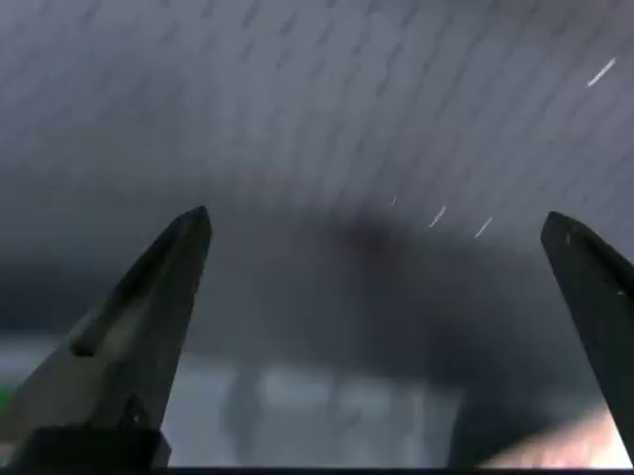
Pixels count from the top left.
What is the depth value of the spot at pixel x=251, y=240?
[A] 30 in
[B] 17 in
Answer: B
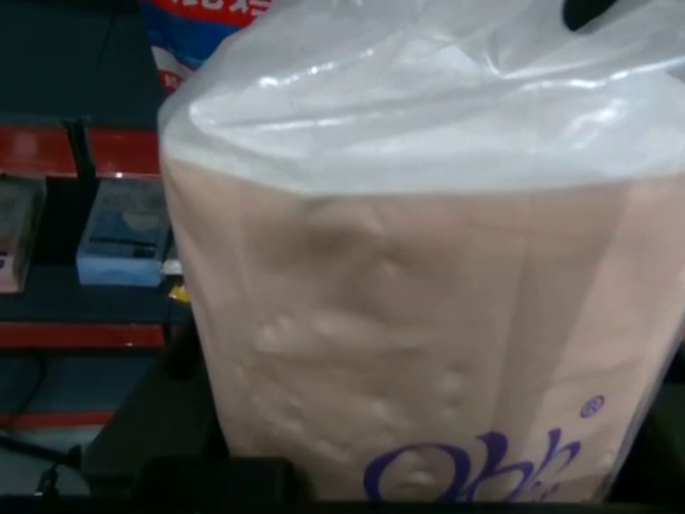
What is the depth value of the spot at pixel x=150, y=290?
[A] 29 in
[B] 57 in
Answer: A
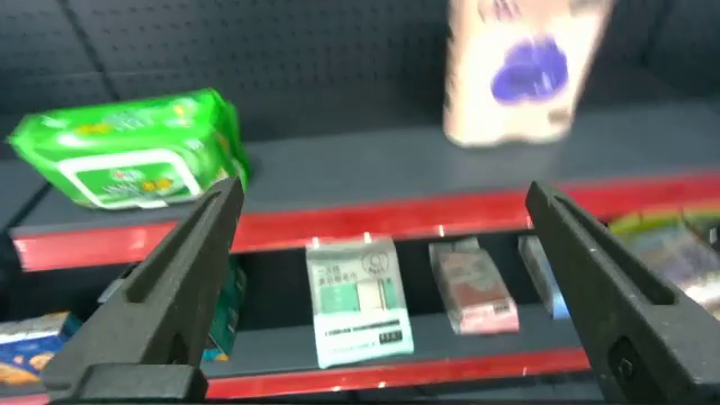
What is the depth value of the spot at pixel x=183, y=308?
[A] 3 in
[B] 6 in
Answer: A
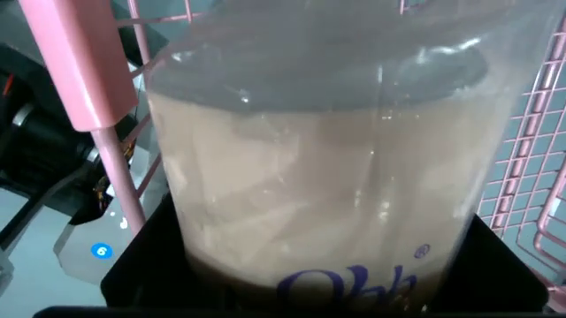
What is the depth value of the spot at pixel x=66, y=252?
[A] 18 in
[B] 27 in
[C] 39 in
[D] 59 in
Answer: B
